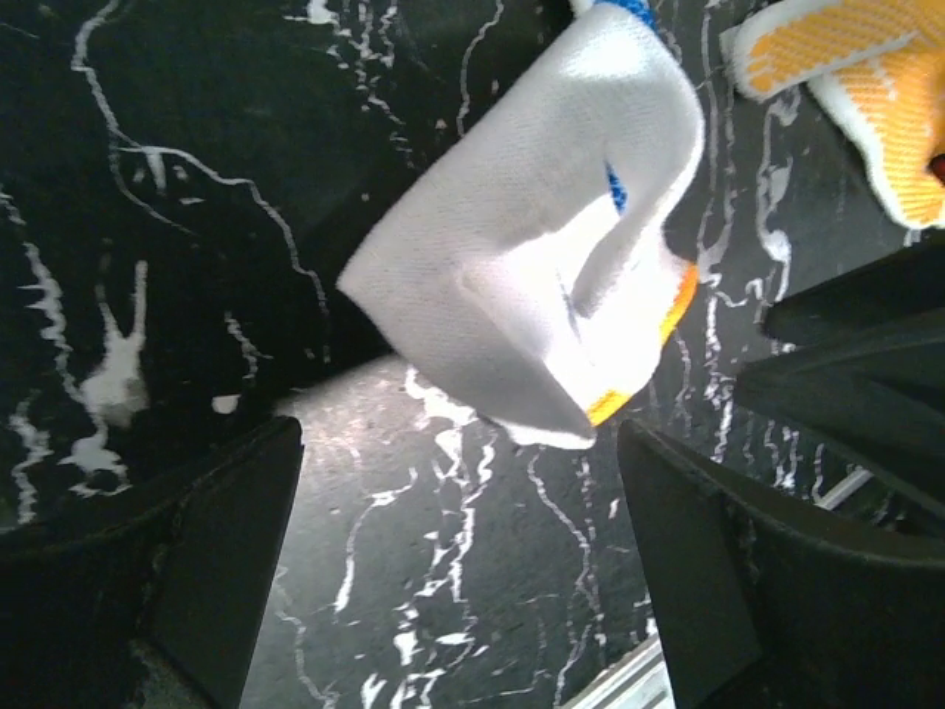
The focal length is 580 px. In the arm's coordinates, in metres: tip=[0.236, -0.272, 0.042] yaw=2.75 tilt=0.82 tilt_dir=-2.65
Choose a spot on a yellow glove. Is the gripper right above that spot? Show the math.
Yellow glove: pixel (867, 58)
Spot straight below the gripper: (402, 399)
Error right in the image ≈ 0.214 m
Error up in the image ≈ 0.116 m
Image right, in the arm's axes = (cos(yaw), sin(yaw)) = (cos(2.75), sin(2.75)) = (-0.924, 0.382)
Image up, in the arm's axes = (-sin(yaw), cos(yaw)) = (-0.382, -0.924)
Move = error right * image right + error up * image up = 0.214 * (-0.924, 0.382) + 0.116 * (-0.382, -0.924) = (-0.242, -0.025) m
Goal = tip + move = (0.236, -0.272) + (-0.242, -0.025) = (-0.006, -0.297) m
Length of the move = sqrt((-0.242)^2 + (-0.025)^2) = 0.243 m
Lined up (within 0.02 m)? 0.243 >= 0.02, so no
